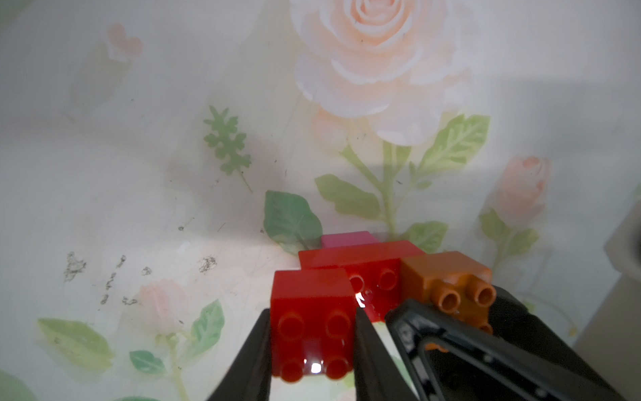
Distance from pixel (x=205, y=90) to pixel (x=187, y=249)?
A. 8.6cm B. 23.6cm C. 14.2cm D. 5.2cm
A
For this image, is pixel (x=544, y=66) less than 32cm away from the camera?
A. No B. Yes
B
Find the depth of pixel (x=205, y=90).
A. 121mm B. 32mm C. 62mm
A
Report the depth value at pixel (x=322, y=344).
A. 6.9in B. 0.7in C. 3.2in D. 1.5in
C
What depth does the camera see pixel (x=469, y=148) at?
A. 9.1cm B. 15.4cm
B
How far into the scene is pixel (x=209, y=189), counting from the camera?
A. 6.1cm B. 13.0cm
B
